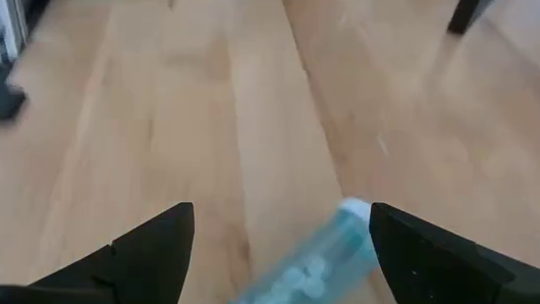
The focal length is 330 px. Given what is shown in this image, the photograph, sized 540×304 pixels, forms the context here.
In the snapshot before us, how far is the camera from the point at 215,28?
0.244 metres

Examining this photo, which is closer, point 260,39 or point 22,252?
point 22,252

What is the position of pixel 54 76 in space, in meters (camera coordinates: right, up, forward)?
(-0.145, 0.051, 0.214)

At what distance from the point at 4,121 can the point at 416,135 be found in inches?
9.25

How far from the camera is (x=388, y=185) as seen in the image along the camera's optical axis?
0.514 ft

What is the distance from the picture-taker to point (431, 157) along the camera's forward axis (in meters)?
0.166

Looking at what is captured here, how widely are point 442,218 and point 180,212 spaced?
11.3 centimetres

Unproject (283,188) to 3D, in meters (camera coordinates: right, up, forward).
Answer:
(0.006, -0.017, 0.157)

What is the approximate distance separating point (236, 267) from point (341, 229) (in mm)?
47

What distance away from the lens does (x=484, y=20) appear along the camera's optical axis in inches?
9.43

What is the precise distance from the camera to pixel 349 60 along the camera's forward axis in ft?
0.706

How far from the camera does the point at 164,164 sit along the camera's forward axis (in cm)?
16.6

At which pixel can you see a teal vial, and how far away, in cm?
(310, 276), 12.9 cm

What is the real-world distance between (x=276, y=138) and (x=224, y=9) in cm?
14.0

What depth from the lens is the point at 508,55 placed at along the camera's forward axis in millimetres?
214

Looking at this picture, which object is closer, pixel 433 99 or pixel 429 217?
pixel 429 217

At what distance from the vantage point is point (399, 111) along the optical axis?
0.186 meters

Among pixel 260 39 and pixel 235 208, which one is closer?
pixel 235 208
